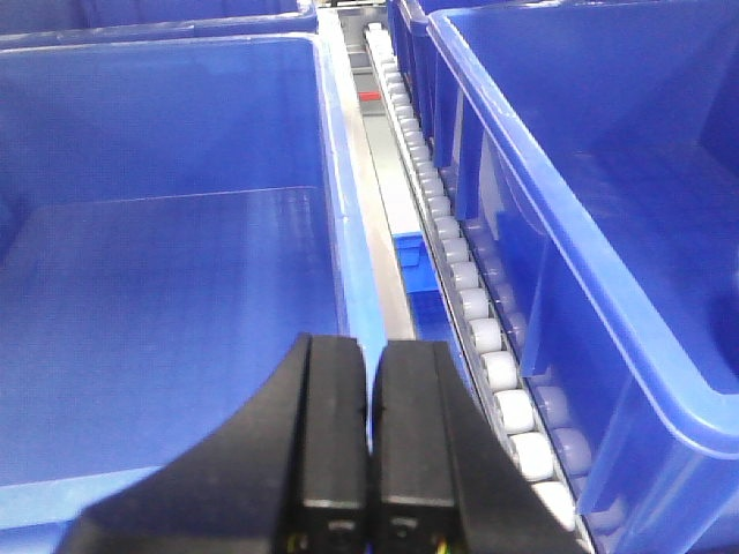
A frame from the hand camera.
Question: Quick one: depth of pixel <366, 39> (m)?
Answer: Roughly 1.028 meters.

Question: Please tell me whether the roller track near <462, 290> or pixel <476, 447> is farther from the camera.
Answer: The roller track near <462, 290>.

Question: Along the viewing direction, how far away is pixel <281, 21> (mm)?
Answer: Roughly 543 millimeters.

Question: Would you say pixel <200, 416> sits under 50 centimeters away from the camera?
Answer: Yes.

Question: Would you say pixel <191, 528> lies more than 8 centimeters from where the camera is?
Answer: No.

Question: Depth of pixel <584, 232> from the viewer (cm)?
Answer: Roughly 28.9 centimeters.

